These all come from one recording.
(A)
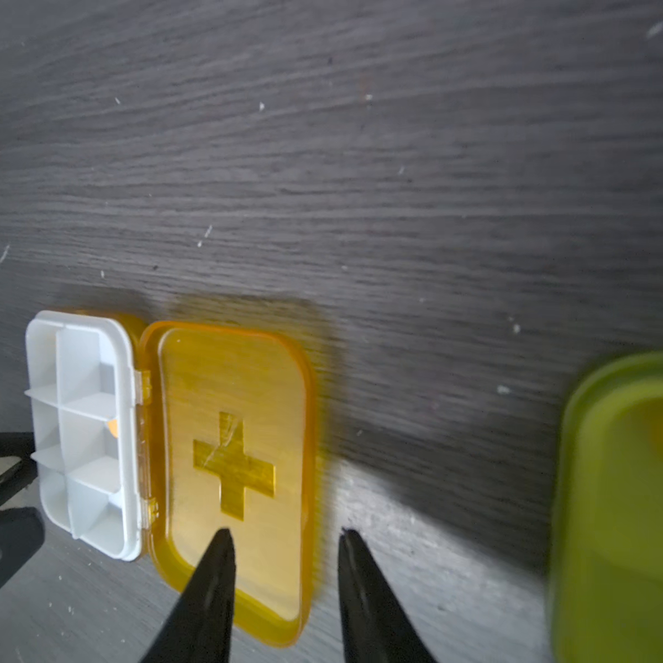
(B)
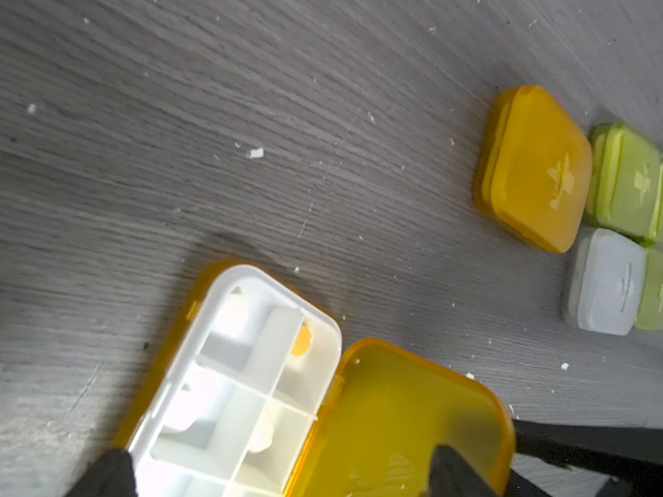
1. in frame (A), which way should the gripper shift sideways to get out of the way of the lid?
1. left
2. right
2
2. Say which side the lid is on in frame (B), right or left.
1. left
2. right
2
